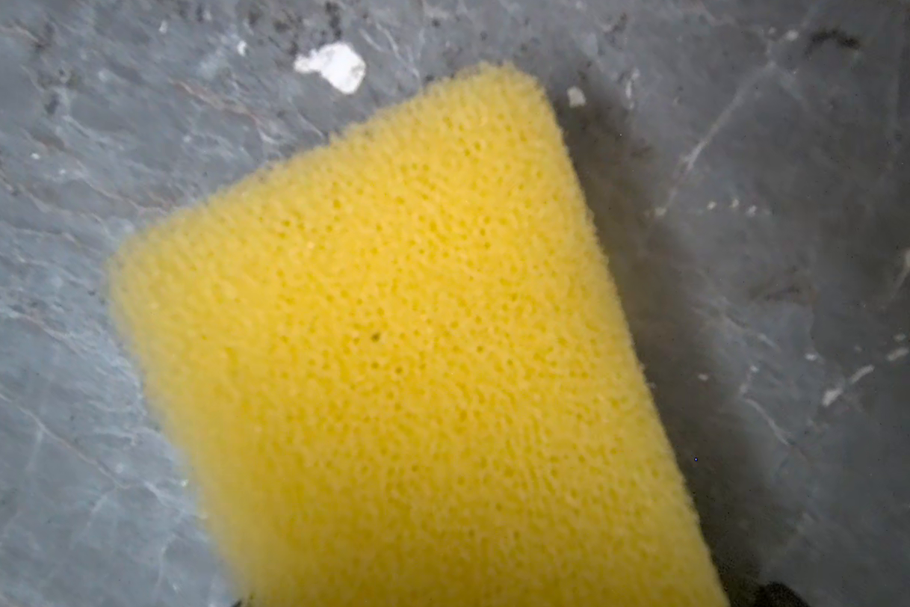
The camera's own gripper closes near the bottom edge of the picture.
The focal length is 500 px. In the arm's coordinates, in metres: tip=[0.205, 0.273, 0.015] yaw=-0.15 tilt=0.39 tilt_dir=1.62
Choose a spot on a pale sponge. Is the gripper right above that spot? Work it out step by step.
Pale sponge: pixel (373, 322)
Going straight down, the gripper lands at: (520, 581)
Error right in the picture ≈ -0.019 m
Error up in the picture ≈ 0.052 m
Picture right, in the arm's axes = (cos(yaw), sin(yaw)) = (cos(-0.15), sin(-0.15)) = (0.989, -0.149)
Picture up, in the arm's axes = (-sin(yaw), cos(yaw)) = (0.149, 0.989)
Move = error right * picture right + error up * picture up = -0.019 * (0.989, -0.149) + 0.052 * (0.149, 0.989) = (-0.011, 0.054) m
Target = tip + move = (0.205, 0.273) + (-0.011, 0.054) = (0.194, 0.327) m
Length of the move = sqrt((-0.011)^2 + 0.054^2) = 0.055 m
Lined up (within 0.02 m)? 0.055 >= 0.02, so no
